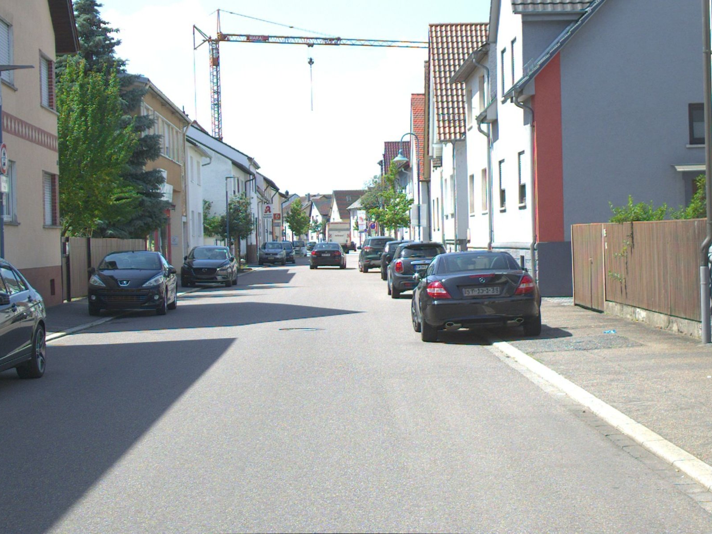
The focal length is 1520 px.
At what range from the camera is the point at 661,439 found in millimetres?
11406

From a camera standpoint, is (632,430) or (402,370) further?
(402,370)

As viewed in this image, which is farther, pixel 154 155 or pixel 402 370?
pixel 154 155

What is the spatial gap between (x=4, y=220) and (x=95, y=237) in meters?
13.1

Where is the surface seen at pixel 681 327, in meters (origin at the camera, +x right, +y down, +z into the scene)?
(4.76, 0.88, 22.41)

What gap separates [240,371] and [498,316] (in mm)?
5517

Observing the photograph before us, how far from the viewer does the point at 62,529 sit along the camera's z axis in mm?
8258

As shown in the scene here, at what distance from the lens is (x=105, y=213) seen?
4515cm

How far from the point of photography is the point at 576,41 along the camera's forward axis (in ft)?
115

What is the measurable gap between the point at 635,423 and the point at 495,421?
46.9 inches

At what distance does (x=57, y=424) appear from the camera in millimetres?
13137

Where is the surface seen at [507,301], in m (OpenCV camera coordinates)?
(2.19, 0.50, 21.97)

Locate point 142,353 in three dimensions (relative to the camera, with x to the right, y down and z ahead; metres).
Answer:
(-2.98, 1.20, 21.24)

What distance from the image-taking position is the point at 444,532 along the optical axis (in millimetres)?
8105

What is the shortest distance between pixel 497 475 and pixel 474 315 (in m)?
12.1

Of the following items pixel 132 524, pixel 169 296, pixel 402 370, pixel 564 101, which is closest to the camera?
pixel 132 524

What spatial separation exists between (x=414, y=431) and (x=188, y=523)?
4.07 m

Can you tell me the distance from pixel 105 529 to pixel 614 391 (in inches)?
301

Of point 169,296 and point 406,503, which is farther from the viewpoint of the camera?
point 169,296

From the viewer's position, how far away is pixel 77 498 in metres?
9.15

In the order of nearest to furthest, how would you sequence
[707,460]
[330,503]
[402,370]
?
[330,503], [707,460], [402,370]

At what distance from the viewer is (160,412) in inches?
538

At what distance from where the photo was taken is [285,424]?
504 inches
